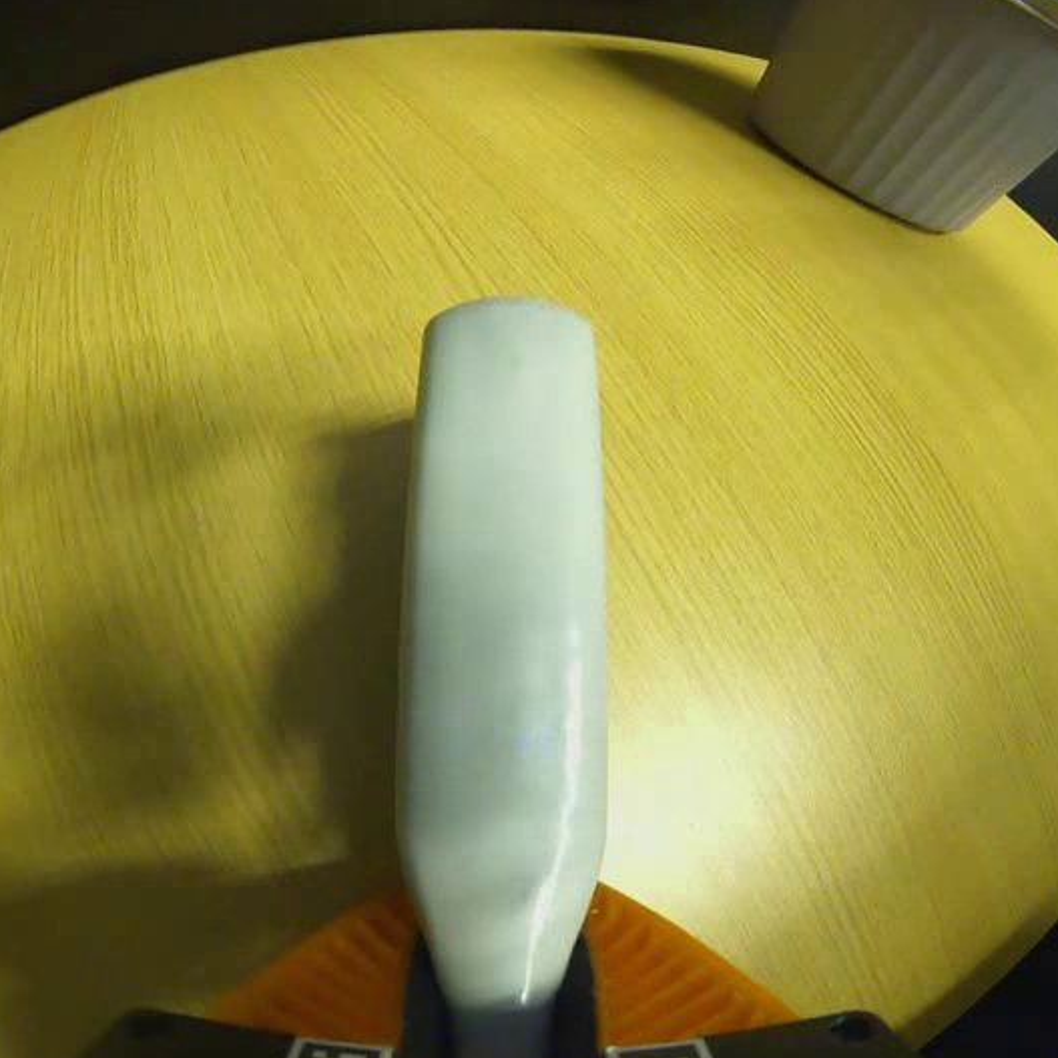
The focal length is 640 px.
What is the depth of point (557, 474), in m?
0.109
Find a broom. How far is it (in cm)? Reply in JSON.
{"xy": [502, 625], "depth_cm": 10.1}
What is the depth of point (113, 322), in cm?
17.0
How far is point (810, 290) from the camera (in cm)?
21.1
